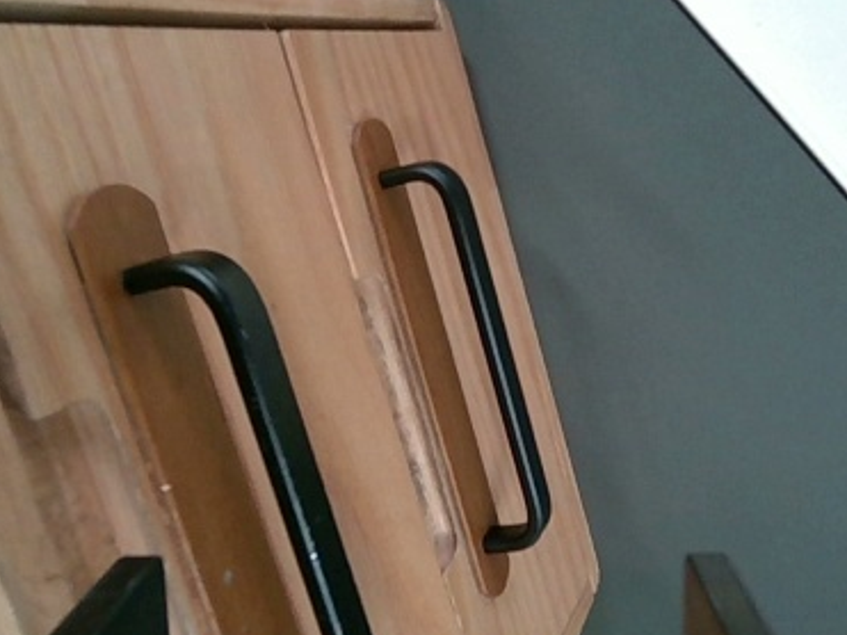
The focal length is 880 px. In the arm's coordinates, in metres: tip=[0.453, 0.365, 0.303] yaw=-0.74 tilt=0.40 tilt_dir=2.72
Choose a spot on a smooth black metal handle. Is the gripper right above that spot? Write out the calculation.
Smooth black metal handle: at (224, 288)
Going straight down, the gripper lands at: (691, 223)
Error right in the image ≈ -0.071 m
Error up in the image ≈ 0.034 m (measured in the arm's xy plane; from this camera angle, the point appears below the landing spot)
Image right, in the arm's axes = (cos(yaw), sin(yaw)) = (cos(-0.74), sin(-0.74)) = (0.738, -0.674)
Image up, in the arm's axes = (-sin(yaw), cos(yaw)) = (0.674, 0.738)
Move = error right * image right + error up * image up = -0.071 * (0.738, -0.674) + 0.034 * (0.674, 0.738) = (-0.029, 0.073) m
New position = tip + move = (0.453, 0.365) + (-0.029, 0.073) = (0.424, 0.438) m
Distance to move = sqrt((-0.029)^2 + 0.073^2) = 0.079 m
Lined up (within 0.02 m)? 0.079 >= 0.02, so no
